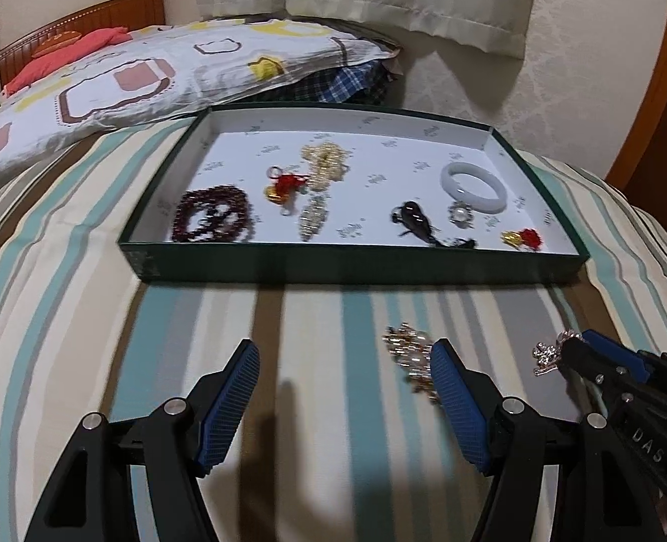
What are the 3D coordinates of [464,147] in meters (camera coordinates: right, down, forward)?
(0.158, -0.150, 0.328)

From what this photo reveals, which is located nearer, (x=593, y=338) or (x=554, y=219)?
(x=593, y=338)

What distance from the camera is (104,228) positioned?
200 millimetres

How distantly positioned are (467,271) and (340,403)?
0.111 meters

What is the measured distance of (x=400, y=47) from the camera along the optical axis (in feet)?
2.462

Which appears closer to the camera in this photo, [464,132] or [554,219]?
[554,219]

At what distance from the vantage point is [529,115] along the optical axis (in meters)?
0.637

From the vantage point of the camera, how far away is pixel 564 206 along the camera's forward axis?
0.924 feet

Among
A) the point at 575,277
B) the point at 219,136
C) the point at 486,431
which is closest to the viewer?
the point at 486,431

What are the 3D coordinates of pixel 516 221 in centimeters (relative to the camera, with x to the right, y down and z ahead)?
(16.9, -4.6, 24.7)

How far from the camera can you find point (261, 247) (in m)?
0.157

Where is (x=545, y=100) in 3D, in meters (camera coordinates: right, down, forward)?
(0.555, -0.451, 0.576)

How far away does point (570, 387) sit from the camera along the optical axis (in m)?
0.146

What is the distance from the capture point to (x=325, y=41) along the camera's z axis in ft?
2.161

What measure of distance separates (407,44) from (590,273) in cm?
87.8

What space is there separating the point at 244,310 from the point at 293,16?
1233mm

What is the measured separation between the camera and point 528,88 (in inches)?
23.30

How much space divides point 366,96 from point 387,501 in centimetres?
89.4

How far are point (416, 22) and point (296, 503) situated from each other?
1008 mm

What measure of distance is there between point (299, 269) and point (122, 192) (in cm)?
20.2

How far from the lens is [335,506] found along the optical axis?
10.6cm

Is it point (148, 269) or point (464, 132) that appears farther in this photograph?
point (464, 132)

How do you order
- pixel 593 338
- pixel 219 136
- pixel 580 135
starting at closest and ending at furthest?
pixel 593 338
pixel 219 136
pixel 580 135
